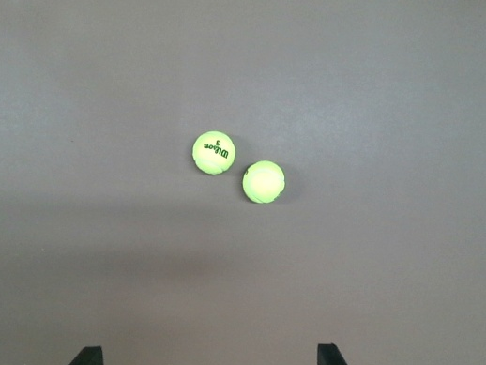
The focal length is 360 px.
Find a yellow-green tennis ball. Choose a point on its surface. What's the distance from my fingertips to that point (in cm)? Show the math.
Where the fingertips would meet: pixel (211, 351), depth ≈ 16.4 cm
Yellow-green tennis ball: pixel (212, 147), depth ≈ 55.8 cm
Ahead = object depth - fingertip depth = 55.8 - 16.4 = 39.4 cm
Right of the fingertips ≈ -2.4 cm
Down from the fingertips ≈ -16.9 cm
Total distance = sqrt(ahead^2 + right^2 + down^2) = sqrt(39.4^2 + (-2.4)^2 + (-16.9)^2) = 42.9 cm
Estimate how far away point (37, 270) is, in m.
0.671
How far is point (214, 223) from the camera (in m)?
0.641
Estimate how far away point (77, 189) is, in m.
0.641
